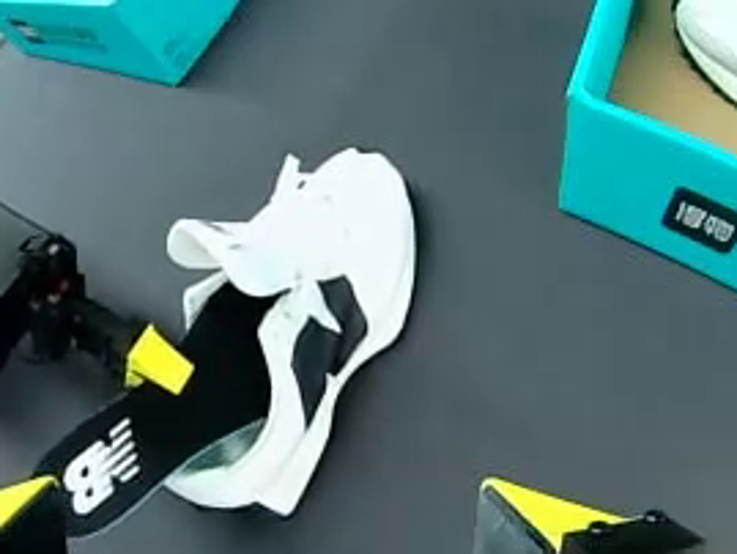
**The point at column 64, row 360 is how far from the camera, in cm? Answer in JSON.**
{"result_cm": 50.2}

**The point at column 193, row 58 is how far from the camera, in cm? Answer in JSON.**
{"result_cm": 59.6}

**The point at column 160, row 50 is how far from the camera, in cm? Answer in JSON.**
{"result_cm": 54.9}

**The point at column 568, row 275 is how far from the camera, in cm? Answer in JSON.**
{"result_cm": 42.2}

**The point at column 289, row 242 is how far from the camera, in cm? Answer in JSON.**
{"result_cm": 36.6}

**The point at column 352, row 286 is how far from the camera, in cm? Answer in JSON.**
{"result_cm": 40.5}

